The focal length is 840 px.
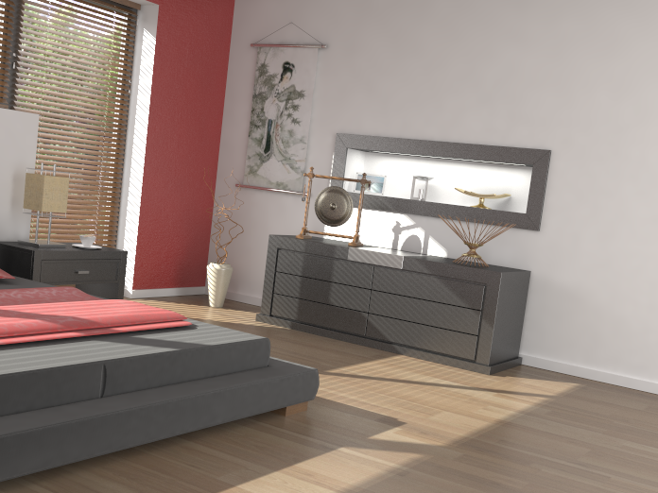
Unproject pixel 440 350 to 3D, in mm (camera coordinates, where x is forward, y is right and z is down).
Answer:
(5057, 675, 634)

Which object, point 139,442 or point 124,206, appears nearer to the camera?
point 139,442

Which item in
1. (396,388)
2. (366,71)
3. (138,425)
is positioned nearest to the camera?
(138,425)

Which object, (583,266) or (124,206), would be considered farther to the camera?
(124,206)

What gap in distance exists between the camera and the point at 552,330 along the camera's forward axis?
5.25m

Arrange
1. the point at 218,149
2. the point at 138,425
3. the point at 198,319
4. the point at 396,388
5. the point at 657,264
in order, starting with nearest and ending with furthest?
1. the point at 138,425
2. the point at 396,388
3. the point at 657,264
4. the point at 198,319
5. the point at 218,149

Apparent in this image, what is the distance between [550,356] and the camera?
525 centimetres

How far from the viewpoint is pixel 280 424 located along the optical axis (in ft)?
11.0

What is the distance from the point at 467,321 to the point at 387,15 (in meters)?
2.31

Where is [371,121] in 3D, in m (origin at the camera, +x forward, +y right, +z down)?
(5.98, 0.30, -0.89)

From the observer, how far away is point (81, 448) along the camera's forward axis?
2.54 m

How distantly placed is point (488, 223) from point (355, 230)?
106cm

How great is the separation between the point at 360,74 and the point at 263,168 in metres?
1.06

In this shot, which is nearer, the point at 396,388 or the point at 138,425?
the point at 138,425

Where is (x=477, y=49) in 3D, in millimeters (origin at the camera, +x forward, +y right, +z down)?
(5546, 977, -1290)

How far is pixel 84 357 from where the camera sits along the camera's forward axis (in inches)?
110

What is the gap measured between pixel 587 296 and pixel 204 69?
332 centimetres

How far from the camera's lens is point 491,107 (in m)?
5.49

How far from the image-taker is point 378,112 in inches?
234

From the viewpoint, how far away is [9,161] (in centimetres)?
504

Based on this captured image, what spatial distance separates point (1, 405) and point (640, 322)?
3769 millimetres

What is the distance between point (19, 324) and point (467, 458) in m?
1.73

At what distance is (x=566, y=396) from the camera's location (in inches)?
179
